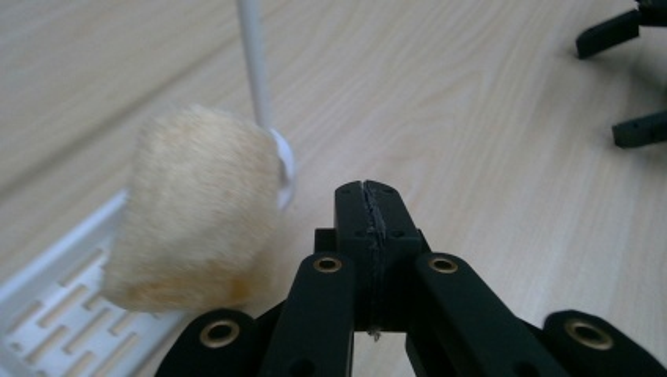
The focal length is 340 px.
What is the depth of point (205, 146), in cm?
13.2
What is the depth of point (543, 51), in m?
0.292
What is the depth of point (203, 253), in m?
0.129
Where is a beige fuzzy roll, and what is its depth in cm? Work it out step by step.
Location: (197, 225)
Edges: (174, 308), (225, 113)
Apparent span = sqrt((225 - 174)^2 + (308 - 113)^2) = 202 px
Actual span ≈ 8.2 cm
Depth = focal length * actual span / apparent span = 340 * 8.2 / 202 = 13.8 cm
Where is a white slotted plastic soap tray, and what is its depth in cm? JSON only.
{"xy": [73, 335], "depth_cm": 15.2}
